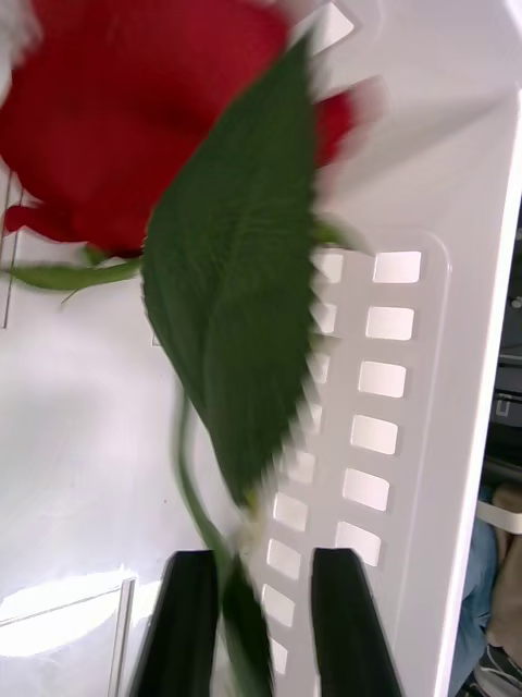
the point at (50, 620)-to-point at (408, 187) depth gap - 2.7 centimeters
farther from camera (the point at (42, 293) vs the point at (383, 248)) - The point at (383, 248)
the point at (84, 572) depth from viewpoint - 17.1 centimeters
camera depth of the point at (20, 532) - 15.4 centimeters
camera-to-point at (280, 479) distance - 23.1 centimeters
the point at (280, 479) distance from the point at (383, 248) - 13.0 centimeters
